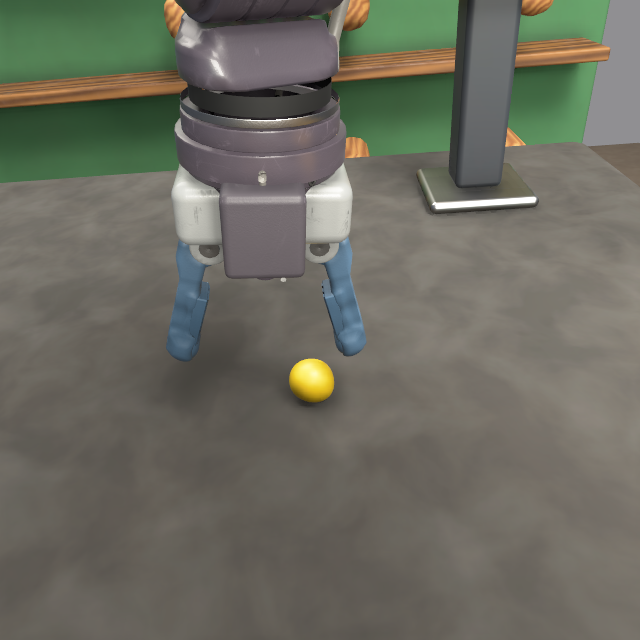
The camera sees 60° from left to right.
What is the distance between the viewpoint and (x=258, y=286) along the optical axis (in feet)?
1.41

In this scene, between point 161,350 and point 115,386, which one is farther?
point 161,350

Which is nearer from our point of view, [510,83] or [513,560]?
[513,560]

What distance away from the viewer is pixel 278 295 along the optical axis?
1.367 feet

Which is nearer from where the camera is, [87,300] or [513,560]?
[513,560]

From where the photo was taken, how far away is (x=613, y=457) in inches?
10.62

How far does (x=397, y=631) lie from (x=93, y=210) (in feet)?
1.70

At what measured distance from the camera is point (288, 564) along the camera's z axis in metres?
0.24

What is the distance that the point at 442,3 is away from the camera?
1.36 metres

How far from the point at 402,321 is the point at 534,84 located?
136.1 cm

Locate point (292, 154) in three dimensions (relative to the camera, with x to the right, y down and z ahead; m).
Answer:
(-0.010, -0.060, 0.201)

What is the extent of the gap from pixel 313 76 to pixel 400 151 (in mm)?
1436

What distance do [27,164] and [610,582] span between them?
176.4 centimetres

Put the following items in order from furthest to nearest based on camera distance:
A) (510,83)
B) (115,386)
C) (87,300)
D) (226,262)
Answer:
(510,83) > (87,300) > (115,386) > (226,262)

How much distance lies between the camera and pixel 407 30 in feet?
4.58

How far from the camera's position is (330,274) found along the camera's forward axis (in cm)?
26.6

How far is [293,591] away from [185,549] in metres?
0.05

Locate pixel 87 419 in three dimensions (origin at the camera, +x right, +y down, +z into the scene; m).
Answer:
(-0.135, 0.058, 0.320)

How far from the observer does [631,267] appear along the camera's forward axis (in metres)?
0.41

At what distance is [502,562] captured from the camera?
230mm

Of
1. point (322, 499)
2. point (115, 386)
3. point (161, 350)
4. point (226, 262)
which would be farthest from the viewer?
point (161, 350)

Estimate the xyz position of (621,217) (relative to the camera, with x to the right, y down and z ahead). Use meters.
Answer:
(0.263, -0.089, 0.482)

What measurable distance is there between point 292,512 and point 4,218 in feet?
1.64
